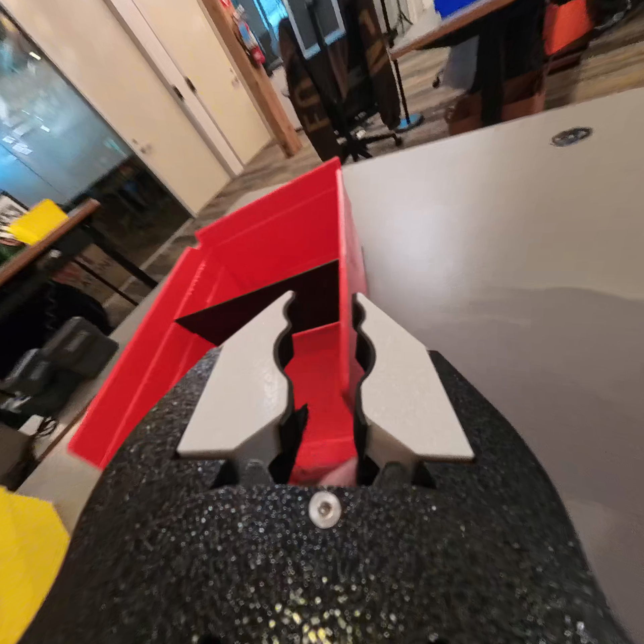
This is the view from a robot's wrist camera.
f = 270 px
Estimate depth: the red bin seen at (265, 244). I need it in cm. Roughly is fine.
36 cm from the camera.

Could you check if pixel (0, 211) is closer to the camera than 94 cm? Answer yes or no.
No.

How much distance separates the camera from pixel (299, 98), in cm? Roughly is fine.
The depth is 165 cm.

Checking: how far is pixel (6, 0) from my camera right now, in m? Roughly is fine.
2.40 m or so.

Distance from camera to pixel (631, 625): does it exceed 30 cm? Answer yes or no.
No.

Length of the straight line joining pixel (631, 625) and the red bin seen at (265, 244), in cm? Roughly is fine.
I'd say 40 cm.

